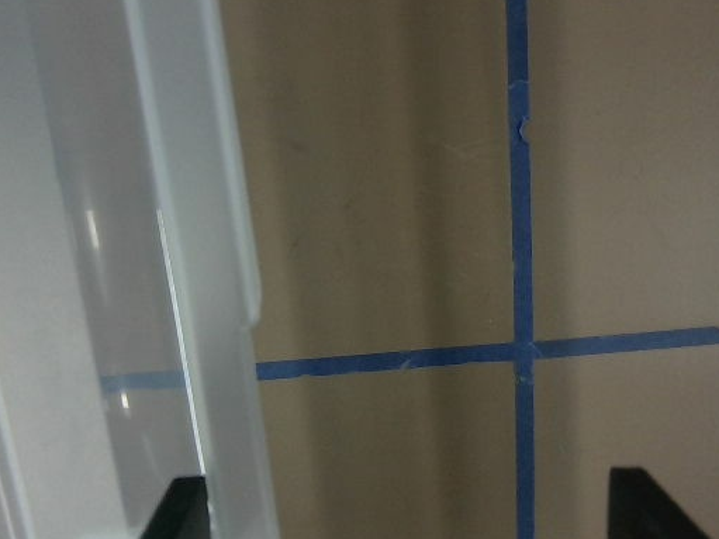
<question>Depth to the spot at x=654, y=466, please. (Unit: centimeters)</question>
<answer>approximately 36.5cm</answer>
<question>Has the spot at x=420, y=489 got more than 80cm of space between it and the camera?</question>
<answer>no</answer>
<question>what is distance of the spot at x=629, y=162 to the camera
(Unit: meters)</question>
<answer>approximately 0.323m</answer>
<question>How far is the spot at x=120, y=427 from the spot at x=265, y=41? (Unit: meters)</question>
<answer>approximately 0.210m</answer>
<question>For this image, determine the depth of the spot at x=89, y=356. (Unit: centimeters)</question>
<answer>approximately 33.5cm</answer>
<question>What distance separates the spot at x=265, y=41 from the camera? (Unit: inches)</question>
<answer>approximately 11.9in</answer>
